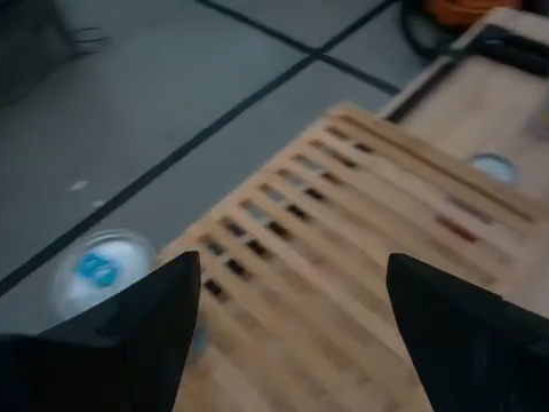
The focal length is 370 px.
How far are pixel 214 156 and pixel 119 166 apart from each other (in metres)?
0.476

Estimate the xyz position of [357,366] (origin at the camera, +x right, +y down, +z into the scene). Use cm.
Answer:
(6.3, 12.3, 28.2)

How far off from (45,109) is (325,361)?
2.393 meters

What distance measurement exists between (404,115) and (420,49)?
5.386 feet

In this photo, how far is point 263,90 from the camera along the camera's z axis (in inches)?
80.88

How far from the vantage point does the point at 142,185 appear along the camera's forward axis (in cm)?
172.9

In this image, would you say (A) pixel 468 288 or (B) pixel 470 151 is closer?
(A) pixel 468 288

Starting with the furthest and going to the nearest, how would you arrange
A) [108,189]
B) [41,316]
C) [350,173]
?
[108,189] → [41,316] → [350,173]

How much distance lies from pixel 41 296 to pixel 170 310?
166.9cm

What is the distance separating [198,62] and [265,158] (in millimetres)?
919

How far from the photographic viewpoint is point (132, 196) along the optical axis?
5.566ft

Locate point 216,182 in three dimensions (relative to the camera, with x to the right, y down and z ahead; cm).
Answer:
(-26.7, -10.7, 170.7)

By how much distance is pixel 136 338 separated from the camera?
0.062m

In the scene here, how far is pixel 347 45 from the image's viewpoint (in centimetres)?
224.3

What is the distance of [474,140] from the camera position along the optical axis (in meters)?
0.615

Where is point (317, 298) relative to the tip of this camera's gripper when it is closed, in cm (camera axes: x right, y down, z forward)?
(2.8, 5.9, 20.7)

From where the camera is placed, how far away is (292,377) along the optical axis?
0.920ft

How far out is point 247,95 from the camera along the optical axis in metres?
2.044

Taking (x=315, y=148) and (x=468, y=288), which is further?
(x=315, y=148)

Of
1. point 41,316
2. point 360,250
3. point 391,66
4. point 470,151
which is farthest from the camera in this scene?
point 391,66

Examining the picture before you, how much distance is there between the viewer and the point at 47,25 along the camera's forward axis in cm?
246.4

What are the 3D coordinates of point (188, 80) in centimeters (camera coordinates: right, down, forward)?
(-50.8, -73.5, 216.8)

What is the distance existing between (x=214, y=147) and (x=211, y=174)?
6.84 inches

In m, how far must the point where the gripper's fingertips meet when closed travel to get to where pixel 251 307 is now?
0.216

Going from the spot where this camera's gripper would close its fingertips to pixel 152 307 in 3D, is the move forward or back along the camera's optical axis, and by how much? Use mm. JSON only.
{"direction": "back", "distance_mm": 40}

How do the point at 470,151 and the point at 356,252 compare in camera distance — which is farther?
the point at 470,151

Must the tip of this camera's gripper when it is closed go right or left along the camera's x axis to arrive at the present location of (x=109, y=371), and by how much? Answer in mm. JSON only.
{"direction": "left", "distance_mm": 33}
